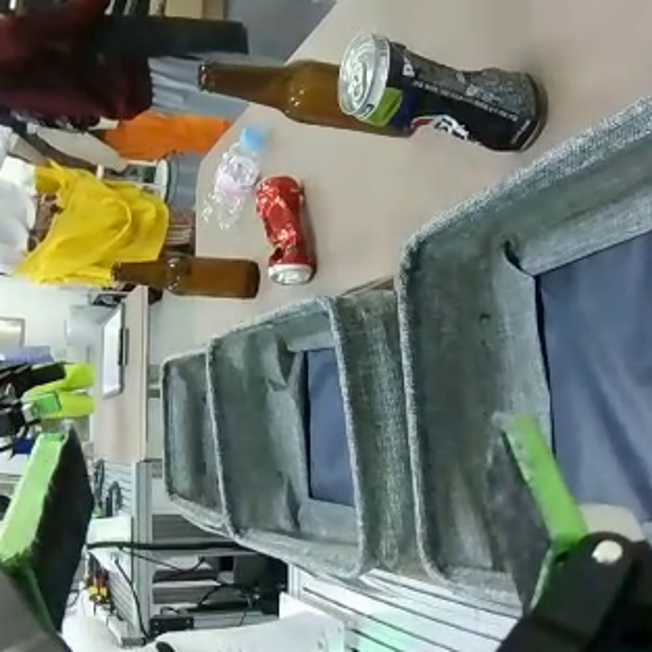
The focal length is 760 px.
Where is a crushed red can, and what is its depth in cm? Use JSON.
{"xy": [292, 265], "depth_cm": 82.4}
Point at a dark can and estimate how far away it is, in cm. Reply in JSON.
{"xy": [394, 88], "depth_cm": 44.7}
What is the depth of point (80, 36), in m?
2.063
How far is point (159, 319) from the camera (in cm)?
269.0
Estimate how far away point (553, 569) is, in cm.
9.7
